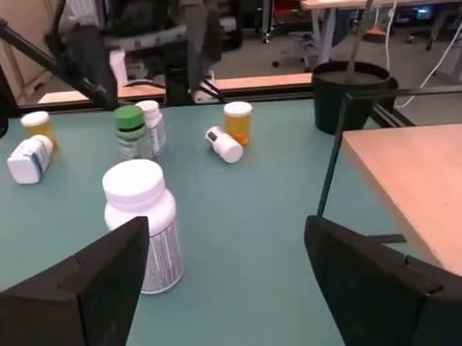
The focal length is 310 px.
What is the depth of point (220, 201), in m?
0.420
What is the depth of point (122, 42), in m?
0.286
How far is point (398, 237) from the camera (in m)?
0.352
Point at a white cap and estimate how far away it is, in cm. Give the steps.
Location: (133, 180)
Edge pixels: (105, 191), (163, 177)
Size in pixels = sqrt((163 - 105)^2 + (191 - 177)^2) = 60 px
Real size ≈ 4.8 cm
Distance = focal length * real size / size in pixels = 310 * 4.8 / 60 = 24.8 cm
